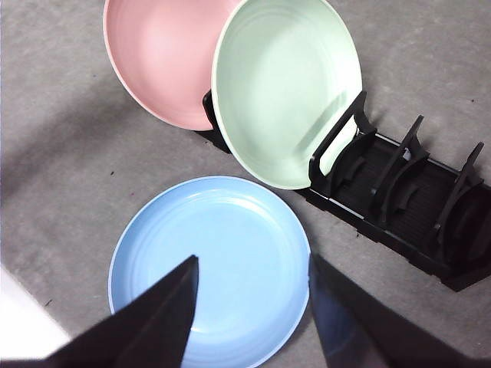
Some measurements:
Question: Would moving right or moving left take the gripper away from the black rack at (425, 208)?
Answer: Left

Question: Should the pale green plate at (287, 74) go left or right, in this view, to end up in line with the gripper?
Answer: Left

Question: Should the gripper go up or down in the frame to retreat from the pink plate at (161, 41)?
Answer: Down

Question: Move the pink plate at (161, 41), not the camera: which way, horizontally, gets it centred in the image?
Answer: Right

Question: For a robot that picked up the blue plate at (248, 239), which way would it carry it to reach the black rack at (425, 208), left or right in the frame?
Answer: Right

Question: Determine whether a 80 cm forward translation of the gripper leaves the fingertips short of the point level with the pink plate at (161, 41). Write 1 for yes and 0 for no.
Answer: 0

